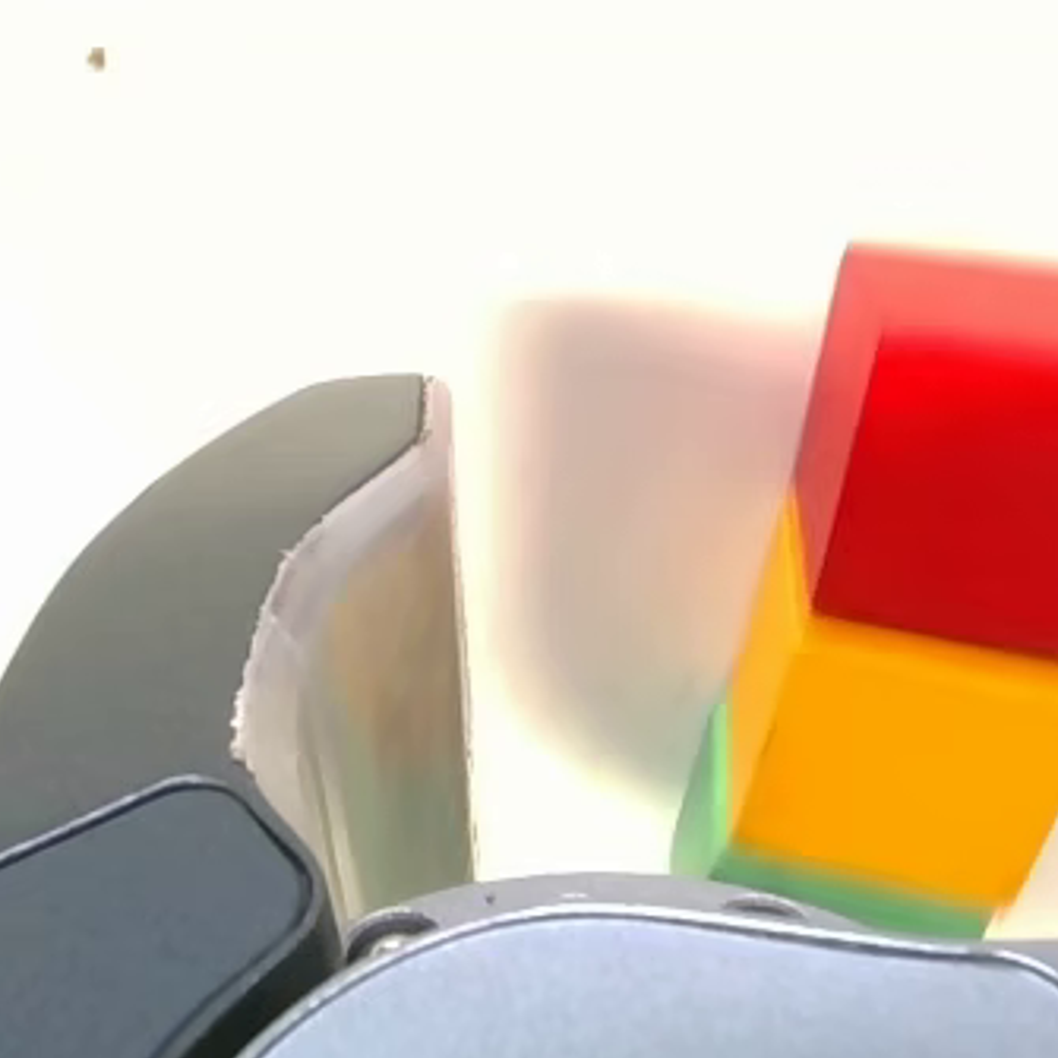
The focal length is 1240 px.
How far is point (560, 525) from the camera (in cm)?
20.3
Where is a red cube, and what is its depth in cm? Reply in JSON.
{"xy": [1021, 424], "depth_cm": 14.4}
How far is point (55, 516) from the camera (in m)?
0.223
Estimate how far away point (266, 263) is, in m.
0.193
